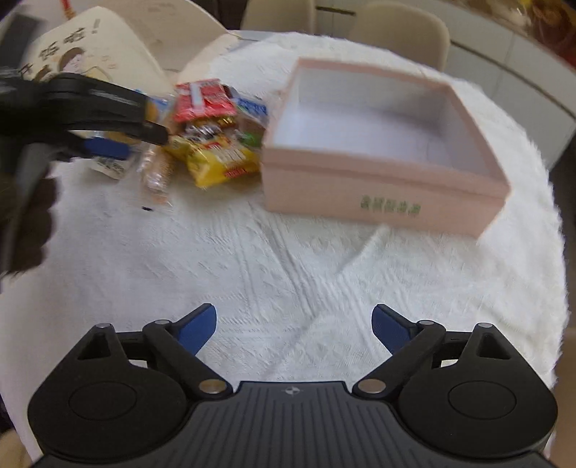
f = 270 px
Prompt: depth of the surface at (344,363)
I need it in centimeters. Answer in a sentence.
Response: The distance from the camera to the surface at (344,363) is 13.7 cm.

Prompt: depth from camera for the surface at (203,224)
I need it in centimeters. Answer in a sentence.
Response: The camera sees the surface at (203,224) at a depth of 19.2 cm.

Prompt: Camera distance of the surface at (255,130), in centimeters? Answer in a sentence.
Response: The distance from the camera to the surface at (255,130) is 24.0 cm.

Prompt: Find the depth of the surface at (226,306). I need it in centimeters. Answer in a sentence.
Response: The surface at (226,306) sits 15.9 cm from the camera.

